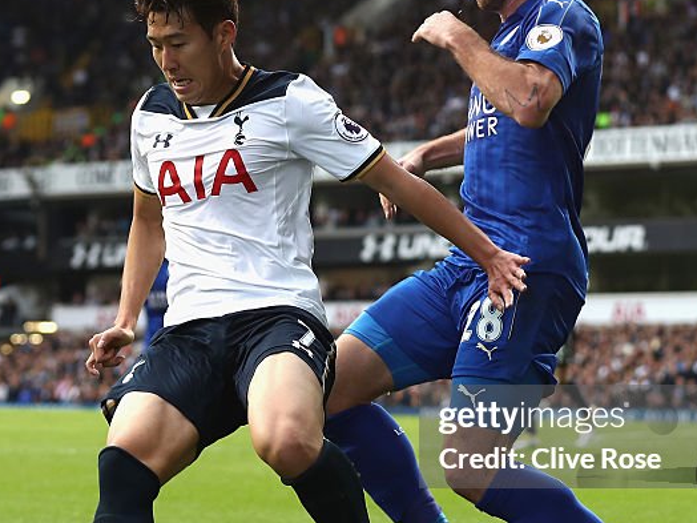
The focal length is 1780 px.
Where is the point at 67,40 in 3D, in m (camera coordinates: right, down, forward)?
(-7.74, -6.08, 48.91)

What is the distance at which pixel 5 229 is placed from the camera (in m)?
49.3

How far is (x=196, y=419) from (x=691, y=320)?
32491 millimetres

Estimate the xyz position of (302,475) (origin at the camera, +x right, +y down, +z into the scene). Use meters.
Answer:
(-0.12, 0.58, 4.80)

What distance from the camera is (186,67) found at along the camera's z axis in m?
4.91

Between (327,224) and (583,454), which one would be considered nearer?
(583,454)

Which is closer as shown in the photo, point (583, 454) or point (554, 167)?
point (554, 167)

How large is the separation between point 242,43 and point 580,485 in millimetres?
33409

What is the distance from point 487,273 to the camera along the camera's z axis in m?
5.03

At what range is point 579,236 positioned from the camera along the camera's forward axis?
17.9 feet

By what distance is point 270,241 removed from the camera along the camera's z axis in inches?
198

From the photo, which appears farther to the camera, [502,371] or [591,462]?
[591,462]

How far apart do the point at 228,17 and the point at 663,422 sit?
20.0ft

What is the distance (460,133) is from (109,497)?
1808 millimetres

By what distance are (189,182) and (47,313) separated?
41.9 m

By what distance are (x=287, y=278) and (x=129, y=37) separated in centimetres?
4289

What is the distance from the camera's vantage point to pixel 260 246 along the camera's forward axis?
5.02 metres

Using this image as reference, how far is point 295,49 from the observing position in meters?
43.6

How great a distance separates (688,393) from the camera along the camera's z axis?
2200cm

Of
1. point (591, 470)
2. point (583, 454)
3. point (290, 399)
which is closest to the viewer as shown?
point (290, 399)

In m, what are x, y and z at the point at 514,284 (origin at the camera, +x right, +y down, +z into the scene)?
(0.46, 0.06, 4.95)

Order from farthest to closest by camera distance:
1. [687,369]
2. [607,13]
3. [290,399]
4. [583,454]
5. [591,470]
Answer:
[607,13] > [687,369] > [591,470] > [583,454] > [290,399]

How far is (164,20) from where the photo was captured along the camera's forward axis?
16.0ft
